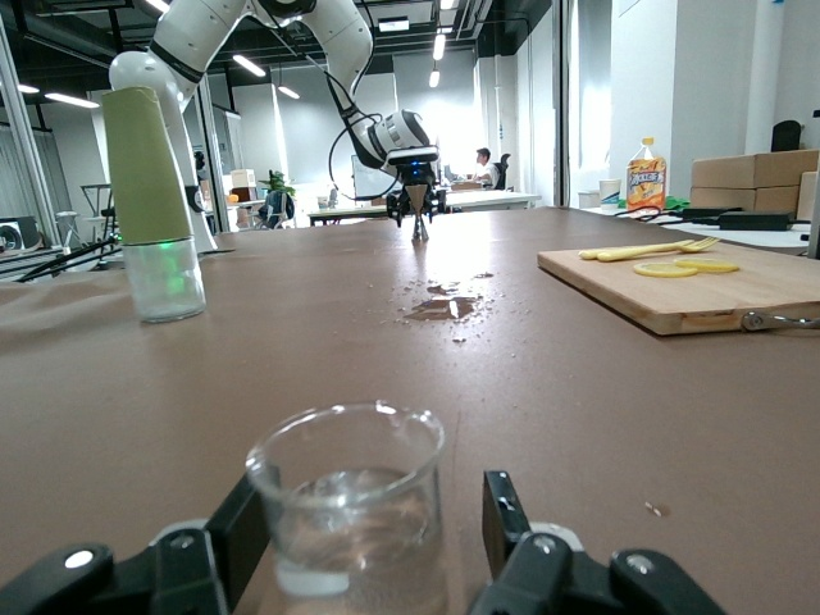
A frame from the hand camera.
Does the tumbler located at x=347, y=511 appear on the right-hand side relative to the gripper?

no

